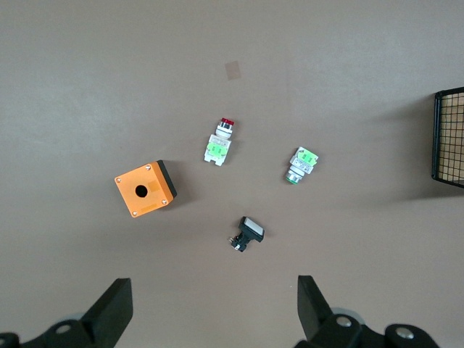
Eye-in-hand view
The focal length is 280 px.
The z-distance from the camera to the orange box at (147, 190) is 0.490 meters.
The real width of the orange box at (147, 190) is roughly 0.087 meters.
